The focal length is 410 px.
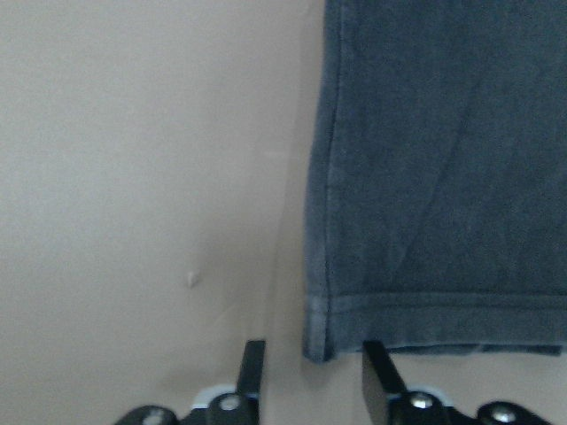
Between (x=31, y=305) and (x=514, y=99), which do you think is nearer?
(x=31, y=305)

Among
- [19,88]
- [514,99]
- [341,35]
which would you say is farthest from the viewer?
[514,99]

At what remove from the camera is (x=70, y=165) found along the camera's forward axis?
141 millimetres

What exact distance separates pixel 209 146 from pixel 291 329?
0.077m

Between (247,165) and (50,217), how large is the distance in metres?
0.070

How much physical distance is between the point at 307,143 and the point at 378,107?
0.036 meters

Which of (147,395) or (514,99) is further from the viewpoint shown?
(514,99)

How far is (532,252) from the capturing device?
0.623ft

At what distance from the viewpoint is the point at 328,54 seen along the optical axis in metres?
0.164

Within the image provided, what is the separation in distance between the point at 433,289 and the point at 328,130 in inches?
3.21

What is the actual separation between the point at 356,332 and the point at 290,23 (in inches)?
4.90

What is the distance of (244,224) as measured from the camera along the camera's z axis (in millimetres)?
156

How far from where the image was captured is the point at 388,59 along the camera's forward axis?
17.3 centimetres

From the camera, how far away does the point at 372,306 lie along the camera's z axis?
168 millimetres

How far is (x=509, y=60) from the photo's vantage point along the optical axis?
0.619ft

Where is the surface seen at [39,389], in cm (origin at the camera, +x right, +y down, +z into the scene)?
(-8.3, 5.9, 13.9)

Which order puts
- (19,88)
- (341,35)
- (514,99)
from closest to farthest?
(19,88)
(341,35)
(514,99)

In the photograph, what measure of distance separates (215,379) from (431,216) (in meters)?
0.110

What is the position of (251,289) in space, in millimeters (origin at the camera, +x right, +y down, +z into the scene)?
(-13, 29, 157)

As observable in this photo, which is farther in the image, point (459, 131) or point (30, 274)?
point (459, 131)

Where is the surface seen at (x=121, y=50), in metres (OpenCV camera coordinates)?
(-0.057, -0.058, 0.144)

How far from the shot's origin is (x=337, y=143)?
0.541 ft

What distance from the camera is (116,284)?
0.145m
